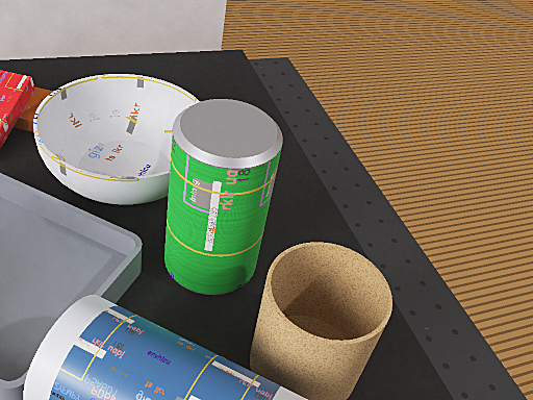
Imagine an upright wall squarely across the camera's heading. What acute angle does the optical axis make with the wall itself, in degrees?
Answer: 48
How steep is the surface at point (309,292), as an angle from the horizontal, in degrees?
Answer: 89
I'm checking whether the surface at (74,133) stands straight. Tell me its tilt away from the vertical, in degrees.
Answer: 43
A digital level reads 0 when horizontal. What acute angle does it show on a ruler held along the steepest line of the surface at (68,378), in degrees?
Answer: 44
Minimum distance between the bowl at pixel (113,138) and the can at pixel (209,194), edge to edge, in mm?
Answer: 17
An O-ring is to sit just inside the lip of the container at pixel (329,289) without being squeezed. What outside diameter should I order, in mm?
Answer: 67
